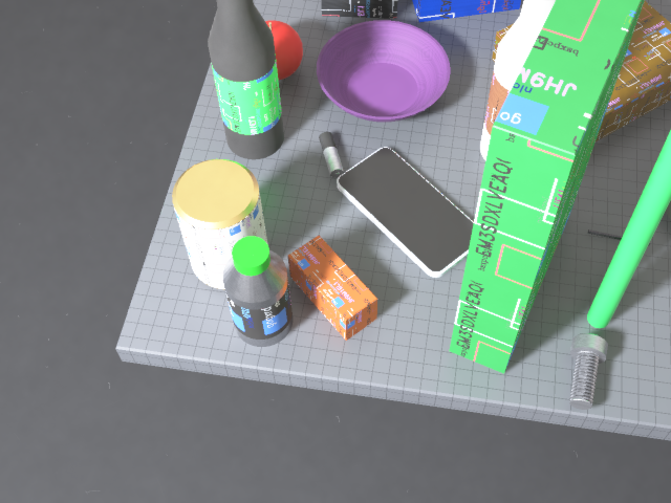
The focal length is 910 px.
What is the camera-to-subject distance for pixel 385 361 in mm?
810

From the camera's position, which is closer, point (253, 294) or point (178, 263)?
point (253, 294)

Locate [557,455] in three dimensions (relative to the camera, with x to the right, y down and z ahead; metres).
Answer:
(0.357, 0.329, 1.451)

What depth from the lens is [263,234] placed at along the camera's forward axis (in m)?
0.82

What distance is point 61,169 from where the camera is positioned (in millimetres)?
1779

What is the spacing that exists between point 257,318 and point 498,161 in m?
0.29

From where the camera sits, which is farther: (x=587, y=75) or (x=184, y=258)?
(x=184, y=258)

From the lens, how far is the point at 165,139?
5.949 ft

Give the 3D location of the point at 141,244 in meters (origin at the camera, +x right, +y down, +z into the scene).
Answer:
(-0.357, -0.013, 1.683)

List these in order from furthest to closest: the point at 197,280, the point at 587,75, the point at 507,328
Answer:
the point at 197,280, the point at 507,328, the point at 587,75

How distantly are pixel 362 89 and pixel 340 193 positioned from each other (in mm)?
136

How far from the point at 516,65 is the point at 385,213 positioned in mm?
190

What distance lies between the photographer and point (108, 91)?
188.4 centimetres

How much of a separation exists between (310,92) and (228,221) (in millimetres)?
271

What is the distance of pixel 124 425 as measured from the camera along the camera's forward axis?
1496mm

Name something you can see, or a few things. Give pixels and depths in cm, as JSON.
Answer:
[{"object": "bottle", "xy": [258, 292], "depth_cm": 74.6}, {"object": "box", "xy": [537, 170], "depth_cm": 56.1}, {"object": "bolt", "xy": [586, 368], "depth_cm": 77.6}]

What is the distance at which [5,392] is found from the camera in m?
1.53

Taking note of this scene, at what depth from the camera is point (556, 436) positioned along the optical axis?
4.814 feet
